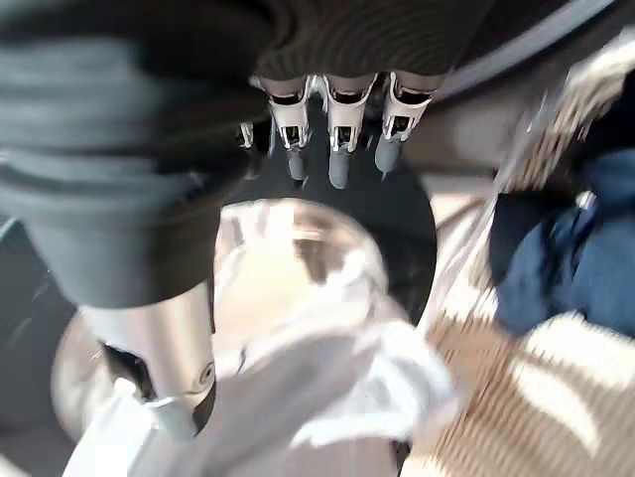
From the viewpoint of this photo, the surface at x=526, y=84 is 7.9 in away.
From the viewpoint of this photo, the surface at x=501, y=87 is 8.1 in away.
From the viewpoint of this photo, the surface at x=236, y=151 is 2.4 in away.
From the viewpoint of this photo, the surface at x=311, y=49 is 2.5 in away.
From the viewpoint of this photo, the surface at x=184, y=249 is 2.4 in away.
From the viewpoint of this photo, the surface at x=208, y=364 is 3.2 in away.
